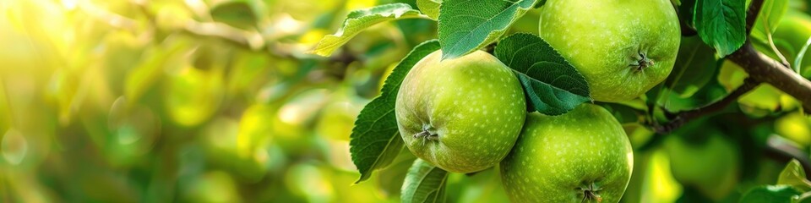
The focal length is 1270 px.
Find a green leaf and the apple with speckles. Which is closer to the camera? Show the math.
Green leaf: at (383, 119), depth ~ 71.9 cm
Apple with speckles: at (460, 112), depth ~ 64.7 cm
Compare the depths: 64.7 < 71.9
Answer: apple with speckles
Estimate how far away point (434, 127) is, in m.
0.660
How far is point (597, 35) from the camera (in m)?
0.644
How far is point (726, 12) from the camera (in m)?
0.673
